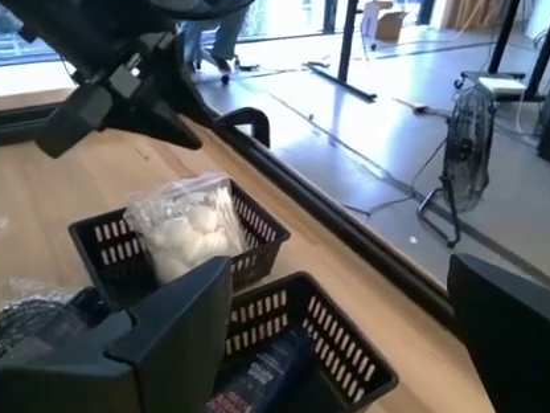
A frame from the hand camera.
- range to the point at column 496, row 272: 9 cm
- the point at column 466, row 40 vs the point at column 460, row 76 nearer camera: The point at column 460, row 76
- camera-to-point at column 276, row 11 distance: 374 cm
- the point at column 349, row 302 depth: 38 cm
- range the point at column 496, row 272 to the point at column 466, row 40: 528 cm
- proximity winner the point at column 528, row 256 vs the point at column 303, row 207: The point at column 303, row 207
